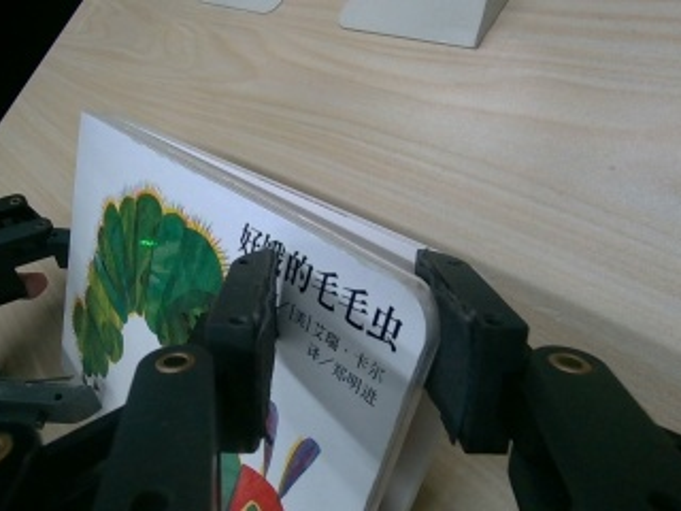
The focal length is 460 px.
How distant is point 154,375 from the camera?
0.210ft

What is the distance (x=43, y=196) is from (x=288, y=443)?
319mm

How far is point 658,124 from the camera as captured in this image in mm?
155

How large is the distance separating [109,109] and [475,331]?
33.8 centimetres

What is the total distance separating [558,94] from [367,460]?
150mm

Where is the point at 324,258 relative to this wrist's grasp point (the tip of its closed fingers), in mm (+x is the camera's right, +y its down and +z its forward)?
(-4, -6, -13)

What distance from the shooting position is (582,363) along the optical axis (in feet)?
0.237

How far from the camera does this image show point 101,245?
0.203 m

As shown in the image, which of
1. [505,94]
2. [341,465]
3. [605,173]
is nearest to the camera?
[341,465]

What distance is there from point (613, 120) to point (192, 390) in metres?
0.163

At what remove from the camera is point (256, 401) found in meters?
0.075

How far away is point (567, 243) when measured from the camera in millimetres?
155

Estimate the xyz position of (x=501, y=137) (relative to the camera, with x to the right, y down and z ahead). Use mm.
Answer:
(60, -44, 178)

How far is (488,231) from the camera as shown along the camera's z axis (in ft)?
0.550

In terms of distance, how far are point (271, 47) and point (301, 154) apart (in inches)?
3.29

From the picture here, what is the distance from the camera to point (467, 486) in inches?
5.62

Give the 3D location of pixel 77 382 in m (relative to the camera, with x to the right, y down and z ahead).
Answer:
(-0.129, 0.062, 0.217)

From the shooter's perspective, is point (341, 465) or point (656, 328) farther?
point (656, 328)

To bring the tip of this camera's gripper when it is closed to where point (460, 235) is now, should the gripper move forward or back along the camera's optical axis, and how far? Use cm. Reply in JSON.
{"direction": "forward", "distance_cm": 5.9}

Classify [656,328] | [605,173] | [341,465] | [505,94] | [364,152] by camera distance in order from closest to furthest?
[341,465] → [656,328] → [605,173] → [505,94] → [364,152]

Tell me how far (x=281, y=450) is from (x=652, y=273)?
11.7cm

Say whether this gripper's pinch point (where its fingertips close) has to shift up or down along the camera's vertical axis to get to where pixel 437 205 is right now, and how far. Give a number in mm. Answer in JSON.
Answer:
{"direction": "up", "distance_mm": 26}

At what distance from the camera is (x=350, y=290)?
94 mm

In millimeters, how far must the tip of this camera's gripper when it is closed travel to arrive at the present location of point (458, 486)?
80

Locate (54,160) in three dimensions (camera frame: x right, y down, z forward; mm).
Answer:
(-221, -73, 339)

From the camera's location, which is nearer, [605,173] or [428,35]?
[605,173]
